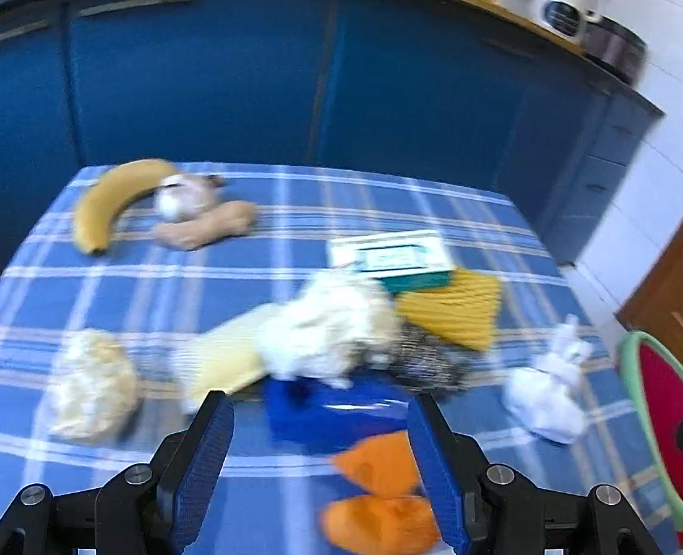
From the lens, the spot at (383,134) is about 66 cm away.
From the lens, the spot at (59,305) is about 23 cm away.
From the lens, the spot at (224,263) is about 29 cm away.
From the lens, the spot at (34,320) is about 21 cm away.
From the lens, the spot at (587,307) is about 126 cm away.
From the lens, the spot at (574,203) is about 110 cm away.
